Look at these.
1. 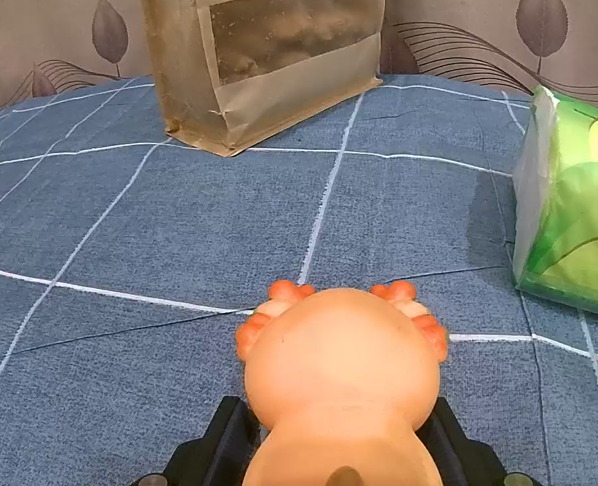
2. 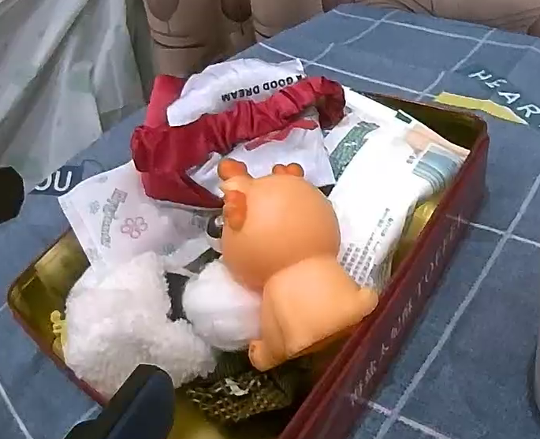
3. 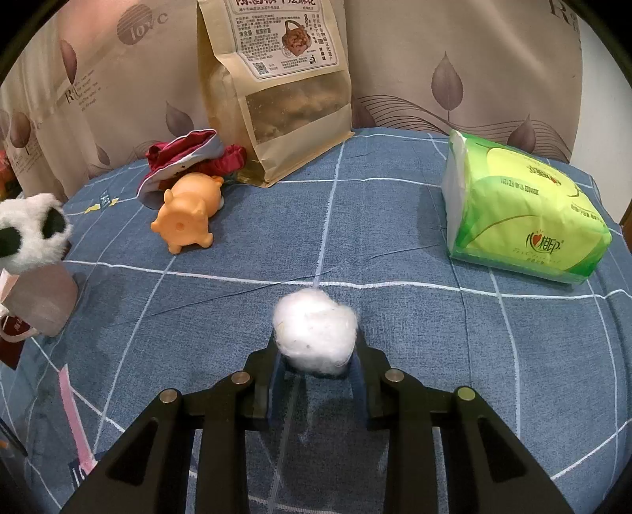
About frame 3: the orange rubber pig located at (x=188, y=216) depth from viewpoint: 6.3 inches
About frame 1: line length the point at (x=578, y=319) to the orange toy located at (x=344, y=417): 4.7 inches
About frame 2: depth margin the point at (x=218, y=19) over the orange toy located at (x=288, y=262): 21.6 inches
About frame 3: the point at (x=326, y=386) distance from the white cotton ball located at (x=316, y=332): 1.4 inches
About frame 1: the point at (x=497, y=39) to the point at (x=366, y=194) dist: 9.7 inches
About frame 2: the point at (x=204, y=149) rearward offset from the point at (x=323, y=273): 2.5 inches
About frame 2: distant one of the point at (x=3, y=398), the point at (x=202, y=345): the point at (x=3, y=398)
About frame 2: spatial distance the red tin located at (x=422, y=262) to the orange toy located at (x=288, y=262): 2.5 inches
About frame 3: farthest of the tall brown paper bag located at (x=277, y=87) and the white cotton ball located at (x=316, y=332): the tall brown paper bag
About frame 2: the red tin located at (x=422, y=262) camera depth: 8.0 inches
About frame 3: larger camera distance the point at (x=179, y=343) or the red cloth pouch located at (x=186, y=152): the red cloth pouch located at (x=186, y=152)
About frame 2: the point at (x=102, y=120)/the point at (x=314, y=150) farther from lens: the point at (x=102, y=120)
